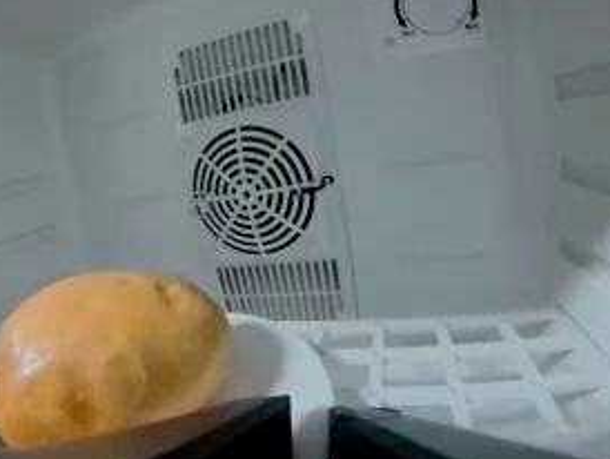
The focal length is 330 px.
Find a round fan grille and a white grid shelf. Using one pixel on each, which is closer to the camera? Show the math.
Round fan grille: at (254, 188), depth: about 19.4 cm
White grid shelf: at (464, 350), depth: about 15.3 cm
Comparison: 15.3 < 19.4
Closer to the camera: white grid shelf
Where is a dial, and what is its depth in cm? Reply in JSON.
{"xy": [435, 1], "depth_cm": 15.4}
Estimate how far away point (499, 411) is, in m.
0.112
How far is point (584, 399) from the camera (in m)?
0.103
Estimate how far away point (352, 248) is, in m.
0.208
